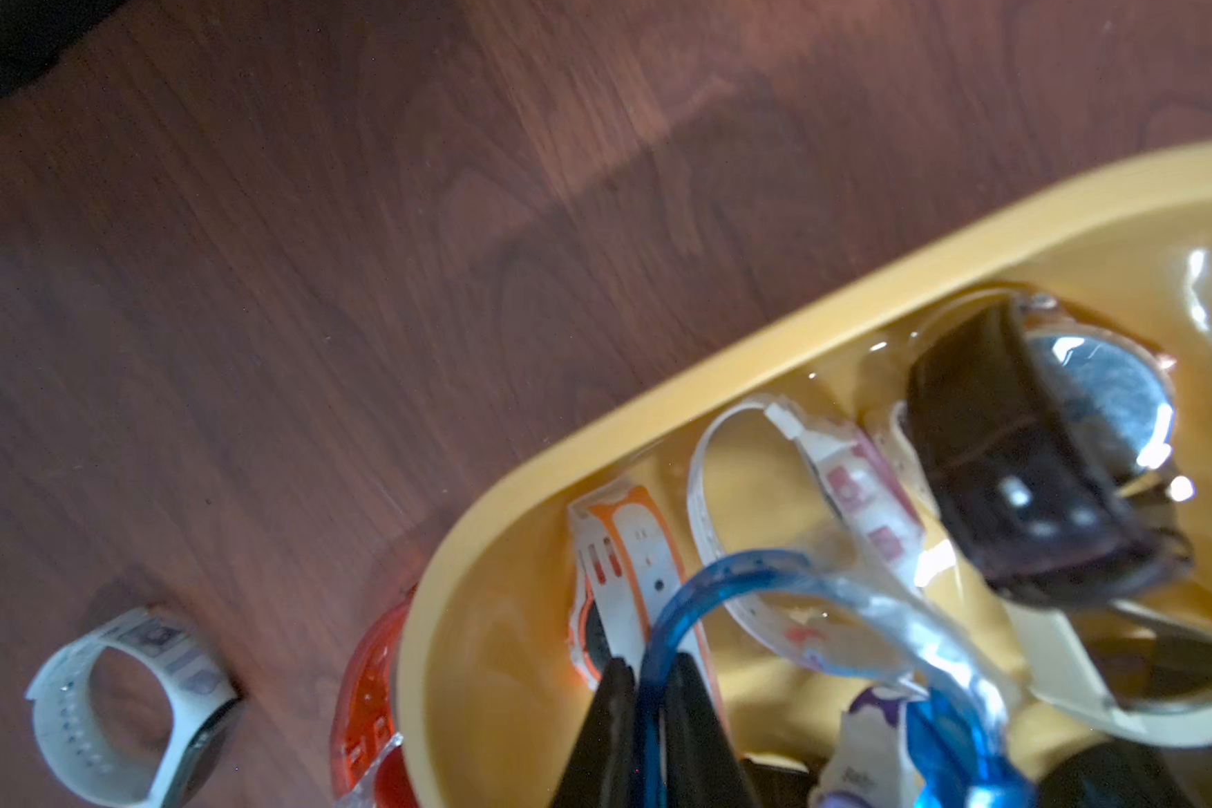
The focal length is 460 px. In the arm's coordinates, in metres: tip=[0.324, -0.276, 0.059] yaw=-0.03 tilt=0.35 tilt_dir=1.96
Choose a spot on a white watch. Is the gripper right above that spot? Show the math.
White watch: pixel (112, 780)
Going straight down, the gripper lands at: (656, 661)
Error right in the image: about -0.223 m
Error up in the image: about -0.102 m
Image right, in the arm's axes = (cos(yaw), sin(yaw)) = (cos(-0.03), sin(-0.03)) = (1.000, -0.030)
Image up, in the arm's axes = (-sin(yaw), cos(yaw)) = (0.030, 1.000)
Move = error right * image right + error up * image up = -0.223 * (1.000, -0.030) + (-0.102) * (0.030, 1.000) = (-0.226, -0.095) m
Target = tip + move = (0.324, -0.276) + (-0.226, -0.095) = (0.098, -0.371) m
Distance to move = sqrt((-0.226)^2 + (-0.095)^2) = 0.245 m
Lined up (within 0.02 m)? 0.245 >= 0.02, so no
